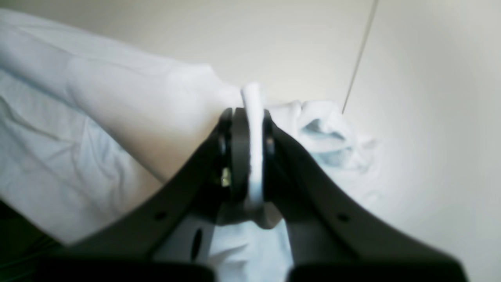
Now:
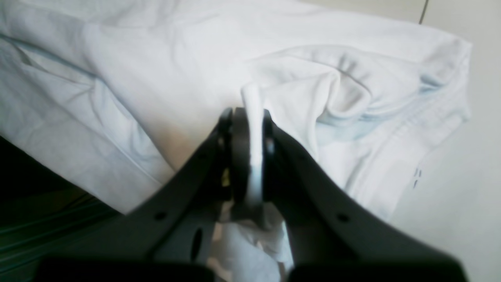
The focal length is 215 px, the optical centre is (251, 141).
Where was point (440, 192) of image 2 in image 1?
hidden
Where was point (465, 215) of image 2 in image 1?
hidden
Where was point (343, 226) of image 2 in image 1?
on the gripper
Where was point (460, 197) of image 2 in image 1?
hidden
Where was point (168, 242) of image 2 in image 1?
on the gripper
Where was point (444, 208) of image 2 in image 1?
hidden
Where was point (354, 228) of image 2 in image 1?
on the gripper
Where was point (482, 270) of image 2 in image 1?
out of view
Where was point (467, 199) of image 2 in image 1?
hidden
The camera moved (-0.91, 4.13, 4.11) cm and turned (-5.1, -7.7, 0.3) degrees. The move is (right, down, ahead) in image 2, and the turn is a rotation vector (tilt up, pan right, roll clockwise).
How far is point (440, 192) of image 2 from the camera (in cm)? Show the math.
In image 1: hidden, so can't triangulate
Depth by eye ≈ 17.9 cm
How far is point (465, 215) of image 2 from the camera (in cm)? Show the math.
In image 1: hidden, so can't triangulate
Depth by eye ≈ 17.6 cm
